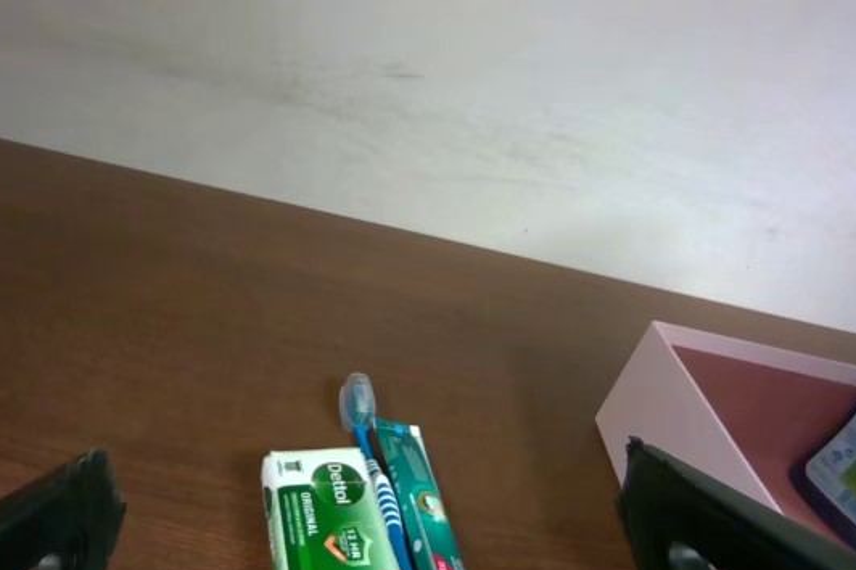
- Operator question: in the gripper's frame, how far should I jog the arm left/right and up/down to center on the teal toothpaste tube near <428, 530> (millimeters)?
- Right 28 mm; down 152 mm.
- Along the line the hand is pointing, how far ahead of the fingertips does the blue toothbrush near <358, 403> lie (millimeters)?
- 195 mm.
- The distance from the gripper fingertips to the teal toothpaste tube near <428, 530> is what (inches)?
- 7.5 in.
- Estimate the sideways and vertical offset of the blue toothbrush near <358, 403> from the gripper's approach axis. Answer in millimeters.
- Left 10 mm; down 137 mm.
